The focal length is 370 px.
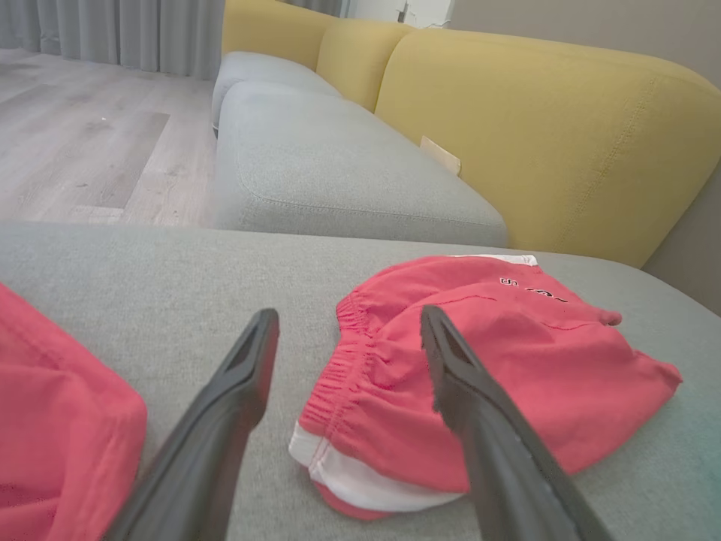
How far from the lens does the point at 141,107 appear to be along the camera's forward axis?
2.030 m

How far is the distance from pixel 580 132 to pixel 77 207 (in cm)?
126.6

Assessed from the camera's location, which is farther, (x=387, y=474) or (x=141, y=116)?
(x=141, y=116)

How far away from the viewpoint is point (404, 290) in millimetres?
280

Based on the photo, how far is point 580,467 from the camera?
0.200 metres

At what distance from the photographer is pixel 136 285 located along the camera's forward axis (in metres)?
0.264

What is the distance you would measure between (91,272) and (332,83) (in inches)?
83.73

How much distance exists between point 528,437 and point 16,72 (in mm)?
3178

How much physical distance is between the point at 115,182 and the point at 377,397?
137.5 cm

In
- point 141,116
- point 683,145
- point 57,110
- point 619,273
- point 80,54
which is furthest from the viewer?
point 80,54

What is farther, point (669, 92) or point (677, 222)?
point (677, 222)

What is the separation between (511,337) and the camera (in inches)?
9.94

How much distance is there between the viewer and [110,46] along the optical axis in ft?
9.324

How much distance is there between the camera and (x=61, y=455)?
137mm

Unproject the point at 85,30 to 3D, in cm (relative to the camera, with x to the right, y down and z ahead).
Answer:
(-212.3, -186.2, 273.1)

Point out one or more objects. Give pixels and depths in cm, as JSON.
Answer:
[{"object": "shorts", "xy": [542, 361], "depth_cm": 25.0}]

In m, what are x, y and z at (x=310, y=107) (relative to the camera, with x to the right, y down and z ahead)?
(-0.148, -0.480, 1.097)

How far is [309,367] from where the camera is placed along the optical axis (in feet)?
0.764
